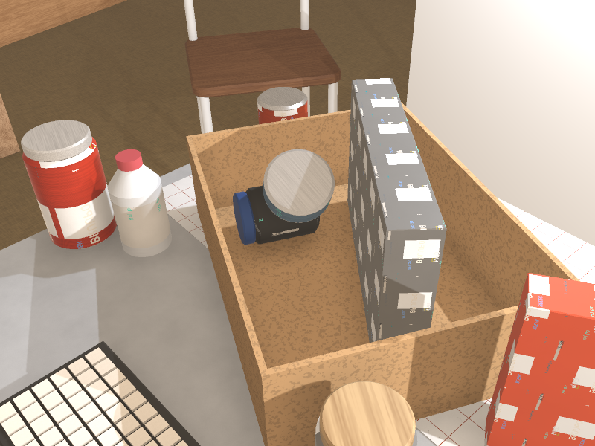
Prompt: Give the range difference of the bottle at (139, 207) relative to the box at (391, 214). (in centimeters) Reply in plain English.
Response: The bottle at (139, 207) is 20.6 centimeters farther back.

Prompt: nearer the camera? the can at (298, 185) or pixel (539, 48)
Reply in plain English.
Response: The can at (298, 185) sits closer.

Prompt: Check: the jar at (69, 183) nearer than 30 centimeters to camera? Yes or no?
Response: no

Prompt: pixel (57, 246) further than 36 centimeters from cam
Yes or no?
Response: yes

